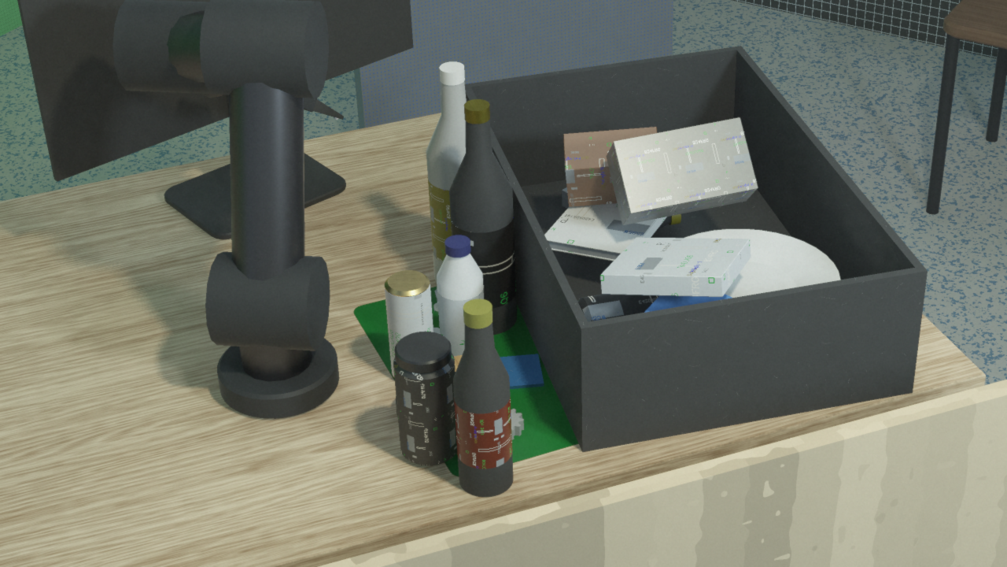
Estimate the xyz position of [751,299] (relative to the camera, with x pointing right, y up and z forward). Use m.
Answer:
(0.271, -0.018, 1.873)

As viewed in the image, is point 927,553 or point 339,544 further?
point 339,544

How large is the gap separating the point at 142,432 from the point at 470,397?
0.432 m

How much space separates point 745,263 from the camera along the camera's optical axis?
2010 mm

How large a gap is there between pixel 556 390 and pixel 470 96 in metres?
0.479

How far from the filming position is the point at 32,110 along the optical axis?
4.367 m

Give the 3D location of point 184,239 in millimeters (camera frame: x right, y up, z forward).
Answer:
(-436, 60, 2341)

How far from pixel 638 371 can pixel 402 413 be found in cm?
26.4

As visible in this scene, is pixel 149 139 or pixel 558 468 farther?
pixel 149 139

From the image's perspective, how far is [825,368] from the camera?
1.949 metres

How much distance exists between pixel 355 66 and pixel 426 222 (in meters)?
0.269

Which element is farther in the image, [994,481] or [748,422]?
[748,422]

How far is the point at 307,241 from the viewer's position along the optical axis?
2.327 metres

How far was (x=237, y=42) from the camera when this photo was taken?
187.3cm

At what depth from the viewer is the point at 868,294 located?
190.7 centimetres

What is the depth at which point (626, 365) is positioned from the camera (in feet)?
6.164

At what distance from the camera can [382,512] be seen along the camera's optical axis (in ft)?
6.095
